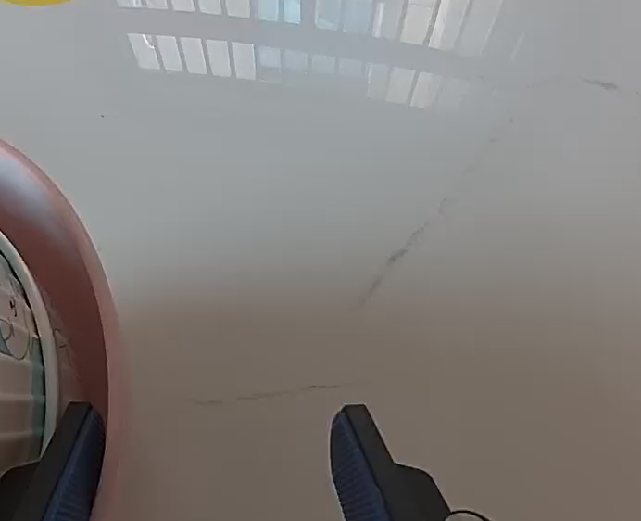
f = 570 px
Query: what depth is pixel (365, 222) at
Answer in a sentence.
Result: I'd say 21.2 cm.
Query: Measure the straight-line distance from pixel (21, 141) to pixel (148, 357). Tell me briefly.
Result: Just about 11.1 cm.
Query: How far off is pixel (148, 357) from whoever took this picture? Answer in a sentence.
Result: I'd say 18.9 cm.
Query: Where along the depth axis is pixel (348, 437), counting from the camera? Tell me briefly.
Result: 10.5 cm from the camera.
